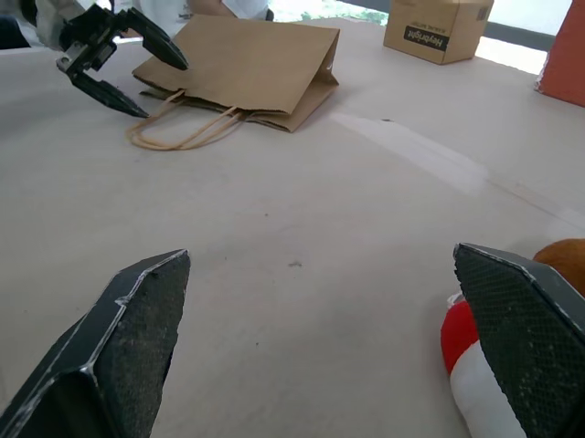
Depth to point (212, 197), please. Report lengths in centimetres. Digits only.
27.0
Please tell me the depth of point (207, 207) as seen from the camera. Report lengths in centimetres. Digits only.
26.1
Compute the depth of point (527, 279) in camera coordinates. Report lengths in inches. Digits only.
2.8
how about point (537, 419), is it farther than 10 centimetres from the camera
No.
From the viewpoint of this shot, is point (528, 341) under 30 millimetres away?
No.
